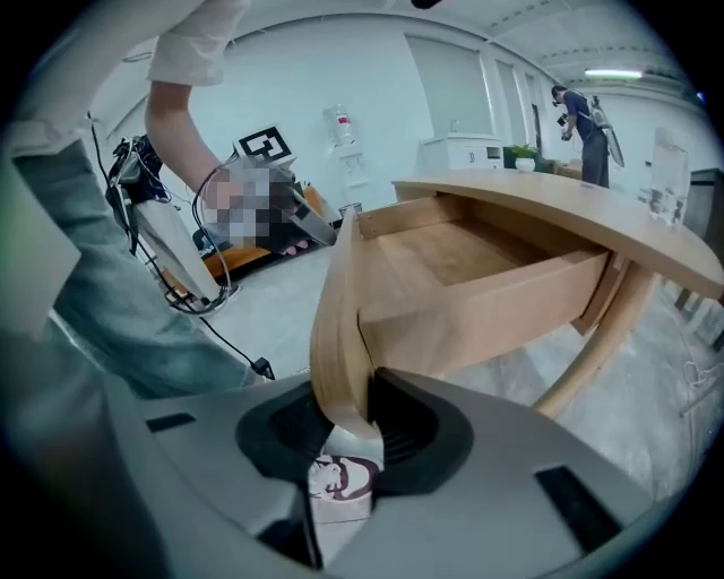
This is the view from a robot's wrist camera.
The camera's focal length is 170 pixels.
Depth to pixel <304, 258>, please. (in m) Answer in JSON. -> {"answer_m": 1.40}
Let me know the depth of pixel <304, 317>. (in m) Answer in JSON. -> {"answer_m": 0.77}
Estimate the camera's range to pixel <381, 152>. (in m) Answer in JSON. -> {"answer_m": 1.64}
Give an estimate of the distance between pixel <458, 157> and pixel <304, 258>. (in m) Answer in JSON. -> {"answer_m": 1.89}
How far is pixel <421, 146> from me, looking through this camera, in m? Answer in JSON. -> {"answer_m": 1.66}
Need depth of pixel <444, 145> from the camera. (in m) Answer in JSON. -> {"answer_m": 1.37}
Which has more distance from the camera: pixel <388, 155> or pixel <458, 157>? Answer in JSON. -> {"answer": "pixel <388, 155>"}
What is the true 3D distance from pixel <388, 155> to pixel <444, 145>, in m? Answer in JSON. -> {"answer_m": 0.63}
